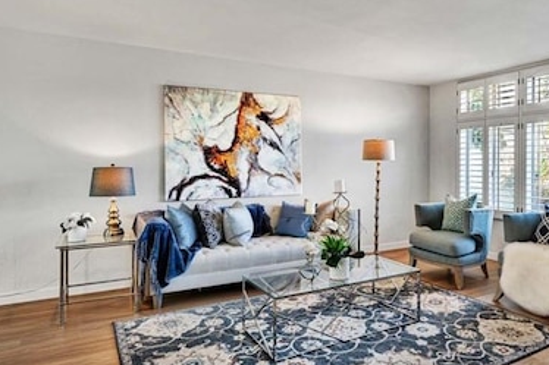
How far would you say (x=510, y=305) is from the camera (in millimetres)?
3496

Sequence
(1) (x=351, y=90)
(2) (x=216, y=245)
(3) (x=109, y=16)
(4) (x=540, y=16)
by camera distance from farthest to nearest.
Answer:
(1) (x=351, y=90)
(2) (x=216, y=245)
(3) (x=109, y=16)
(4) (x=540, y=16)

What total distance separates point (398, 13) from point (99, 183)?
2.93 m

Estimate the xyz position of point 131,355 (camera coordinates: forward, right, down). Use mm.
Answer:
(3036, -911, 1135)

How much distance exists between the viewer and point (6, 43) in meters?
4.17

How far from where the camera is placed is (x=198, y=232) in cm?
441

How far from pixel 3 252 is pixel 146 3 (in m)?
2.62

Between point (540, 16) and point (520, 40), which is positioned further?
point (520, 40)

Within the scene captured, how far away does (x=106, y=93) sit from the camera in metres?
4.49

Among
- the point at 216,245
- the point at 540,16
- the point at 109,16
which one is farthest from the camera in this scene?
the point at 216,245

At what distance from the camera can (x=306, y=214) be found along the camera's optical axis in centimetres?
476

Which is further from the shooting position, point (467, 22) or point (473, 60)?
point (473, 60)

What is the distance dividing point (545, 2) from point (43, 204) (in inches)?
184

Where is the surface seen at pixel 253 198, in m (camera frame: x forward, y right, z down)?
(5.06, -0.22, 0.18)

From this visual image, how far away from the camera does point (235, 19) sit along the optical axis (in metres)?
3.55

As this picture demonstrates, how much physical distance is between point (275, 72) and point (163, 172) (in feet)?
5.73

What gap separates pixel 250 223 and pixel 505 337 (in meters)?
2.66

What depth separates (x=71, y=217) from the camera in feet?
12.9

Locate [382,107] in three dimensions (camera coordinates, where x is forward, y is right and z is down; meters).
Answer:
(5.85, 1.57, -1.09)

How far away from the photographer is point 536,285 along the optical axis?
10.5 ft

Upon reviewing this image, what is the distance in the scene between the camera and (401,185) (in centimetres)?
603

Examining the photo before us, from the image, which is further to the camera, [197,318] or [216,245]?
[216,245]

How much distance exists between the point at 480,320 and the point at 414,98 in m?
3.75
